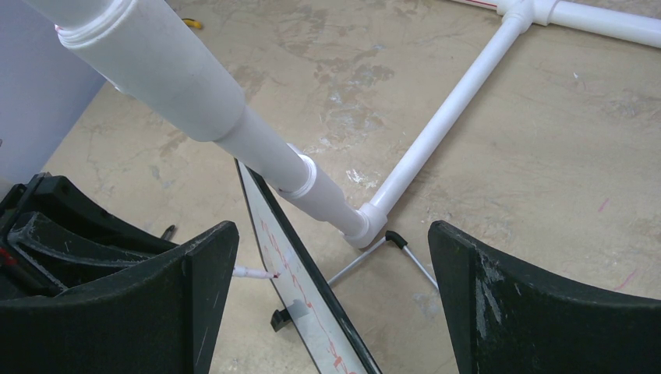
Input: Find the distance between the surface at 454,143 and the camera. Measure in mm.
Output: 405 mm.
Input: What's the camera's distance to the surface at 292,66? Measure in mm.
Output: 543 mm.
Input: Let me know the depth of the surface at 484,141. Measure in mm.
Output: 395 mm.
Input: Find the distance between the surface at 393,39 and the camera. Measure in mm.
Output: 499 mm.
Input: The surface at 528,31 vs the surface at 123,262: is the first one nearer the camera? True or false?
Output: False.
